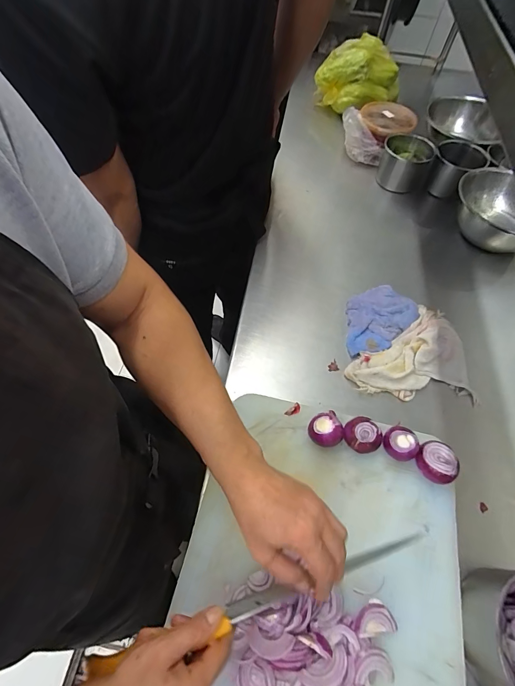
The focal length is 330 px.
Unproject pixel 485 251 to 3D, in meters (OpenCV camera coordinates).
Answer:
(0.538, -0.215, 0.785)

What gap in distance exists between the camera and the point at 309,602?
0.387 metres

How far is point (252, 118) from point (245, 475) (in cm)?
50.4

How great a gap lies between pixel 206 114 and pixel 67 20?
0.206 m

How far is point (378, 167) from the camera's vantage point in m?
0.908

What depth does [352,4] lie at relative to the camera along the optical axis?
5.007ft

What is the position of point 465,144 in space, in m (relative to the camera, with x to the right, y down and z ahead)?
(0.523, -0.498, 0.836)

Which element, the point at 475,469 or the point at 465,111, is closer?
the point at 475,469

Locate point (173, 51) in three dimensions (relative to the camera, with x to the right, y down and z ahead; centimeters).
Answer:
(-10.4, -36.3, 41.4)

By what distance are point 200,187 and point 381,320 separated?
1.383ft

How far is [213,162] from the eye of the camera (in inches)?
22.15

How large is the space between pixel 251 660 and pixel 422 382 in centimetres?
45.8

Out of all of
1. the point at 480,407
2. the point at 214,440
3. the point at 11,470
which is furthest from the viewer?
the point at 480,407

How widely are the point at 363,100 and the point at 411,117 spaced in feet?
0.641

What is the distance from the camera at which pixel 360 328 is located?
2.079 feet

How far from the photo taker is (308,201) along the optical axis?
851 millimetres

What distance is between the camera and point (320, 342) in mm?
628

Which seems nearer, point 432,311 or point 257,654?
point 257,654

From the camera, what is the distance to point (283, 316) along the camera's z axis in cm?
65.3

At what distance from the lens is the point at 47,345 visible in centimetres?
20.2

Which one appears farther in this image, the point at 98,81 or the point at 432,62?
the point at 432,62

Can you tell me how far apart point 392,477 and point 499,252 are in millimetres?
615

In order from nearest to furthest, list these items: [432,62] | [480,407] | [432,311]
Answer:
[480,407]
[432,311]
[432,62]
